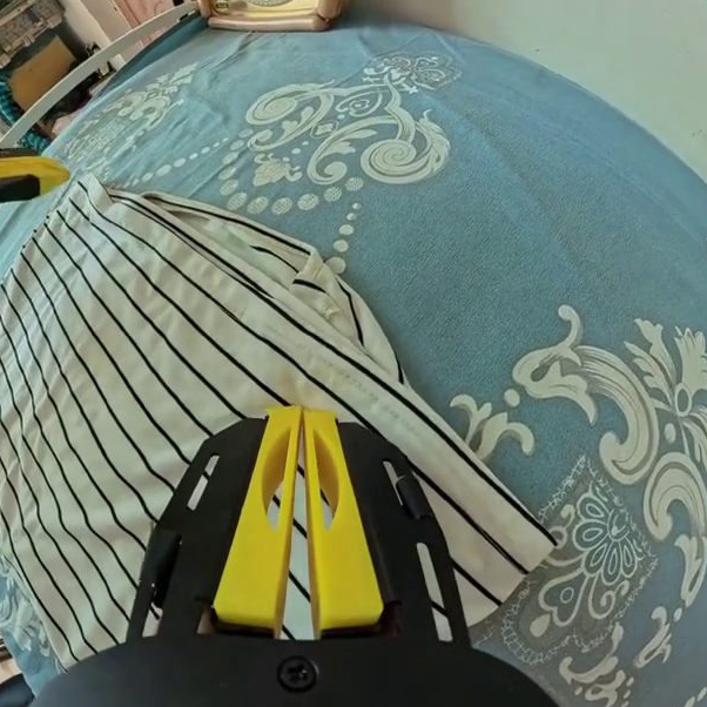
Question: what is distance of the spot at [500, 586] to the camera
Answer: From the lens, the spot at [500, 586] is about 14.1cm away.

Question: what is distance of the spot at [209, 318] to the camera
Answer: From the lens, the spot at [209, 318] is about 20.9cm away.

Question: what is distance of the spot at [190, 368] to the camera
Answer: From the lens, the spot at [190, 368] is about 19.8cm away.

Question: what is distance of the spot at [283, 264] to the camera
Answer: From the lens, the spot at [283, 264] is about 21.7cm away.

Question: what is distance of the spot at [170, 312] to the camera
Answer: From the lens, the spot at [170, 312] is about 21.6cm away.

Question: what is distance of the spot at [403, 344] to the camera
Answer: From the lens, the spot at [403, 344] is about 20.2cm away.

